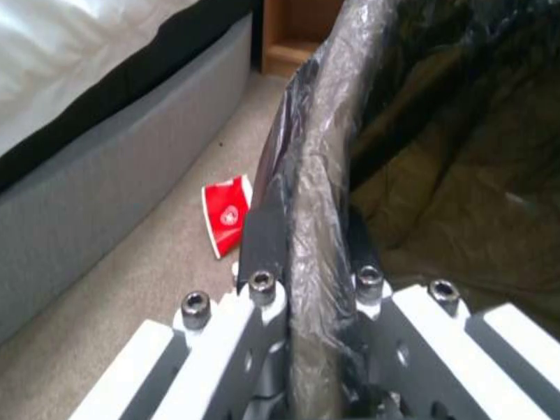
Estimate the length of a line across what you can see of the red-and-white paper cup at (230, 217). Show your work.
Actual span: about 13.3 cm
Endpoints: (224, 181), (236, 245)
Span in pixels = sqrt((236 - 224)^2 + (245 - 181)^2) = 65 px
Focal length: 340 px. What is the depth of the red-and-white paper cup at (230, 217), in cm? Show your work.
Depth = focal length * actual span / span in pixels = 340 * 13.3 / 65 = 69.6 cm
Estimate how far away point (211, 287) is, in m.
0.58
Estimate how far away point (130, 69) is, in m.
0.57
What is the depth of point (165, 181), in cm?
71.3
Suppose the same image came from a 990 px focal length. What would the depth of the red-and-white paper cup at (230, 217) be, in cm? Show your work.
Depth = focal length * actual span / span in pixels = 990 * 13.3 / 65 = 202.6 cm
